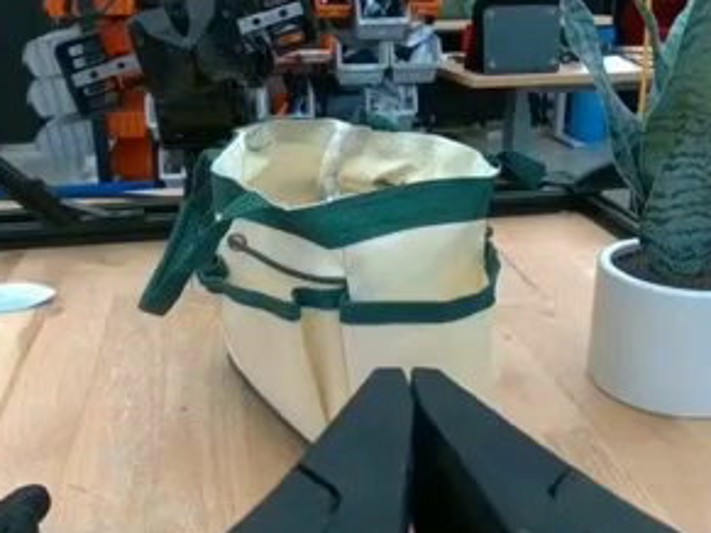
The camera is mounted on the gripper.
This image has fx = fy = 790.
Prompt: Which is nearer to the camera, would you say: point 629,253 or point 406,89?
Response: point 629,253

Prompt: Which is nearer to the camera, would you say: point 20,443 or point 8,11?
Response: point 20,443

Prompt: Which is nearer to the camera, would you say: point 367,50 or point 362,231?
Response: point 362,231

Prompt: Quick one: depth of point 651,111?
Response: 41 centimetres

